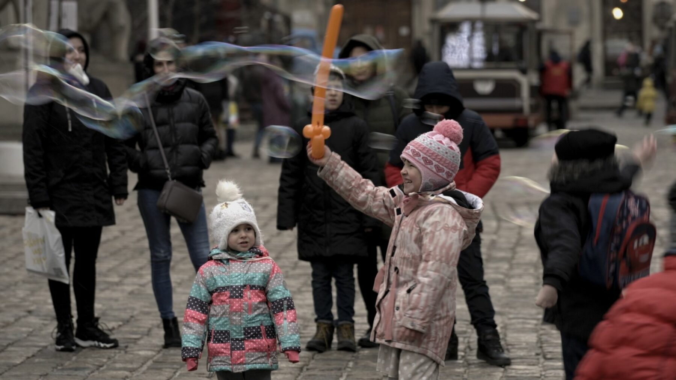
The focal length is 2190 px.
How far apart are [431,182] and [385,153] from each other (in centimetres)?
455

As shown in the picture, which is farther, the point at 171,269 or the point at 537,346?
the point at 171,269

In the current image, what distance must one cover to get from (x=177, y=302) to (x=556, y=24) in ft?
207

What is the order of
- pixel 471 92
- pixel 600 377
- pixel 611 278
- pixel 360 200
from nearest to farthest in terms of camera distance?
pixel 600 377 < pixel 611 278 < pixel 360 200 < pixel 471 92

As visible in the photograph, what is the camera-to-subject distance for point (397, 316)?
8971 mm

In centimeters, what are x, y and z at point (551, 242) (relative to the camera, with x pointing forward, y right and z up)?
(817, 80, -20)

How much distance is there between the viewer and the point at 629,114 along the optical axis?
6299 cm

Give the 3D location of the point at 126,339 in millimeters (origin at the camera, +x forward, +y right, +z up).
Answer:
(13791, -1333, -946)

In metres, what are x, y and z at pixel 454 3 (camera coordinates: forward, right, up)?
(43.54, 2.32, 3.72)

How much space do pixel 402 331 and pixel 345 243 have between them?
4055mm

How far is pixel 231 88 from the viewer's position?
37561 millimetres

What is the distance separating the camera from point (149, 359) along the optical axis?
1277 centimetres

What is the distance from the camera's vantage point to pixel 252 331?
374 inches

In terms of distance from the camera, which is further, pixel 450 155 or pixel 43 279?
pixel 43 279

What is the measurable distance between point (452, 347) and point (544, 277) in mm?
4675

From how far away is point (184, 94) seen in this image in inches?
532

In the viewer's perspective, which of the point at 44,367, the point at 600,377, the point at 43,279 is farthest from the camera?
the point at 43,279

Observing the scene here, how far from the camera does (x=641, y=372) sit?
21.0ft

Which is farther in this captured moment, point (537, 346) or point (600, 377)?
point (537, 346)

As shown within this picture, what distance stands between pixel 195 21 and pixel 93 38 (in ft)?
51.7

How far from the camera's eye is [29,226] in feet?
42.8

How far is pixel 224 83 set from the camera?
3594 cm

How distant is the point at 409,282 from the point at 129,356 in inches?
163
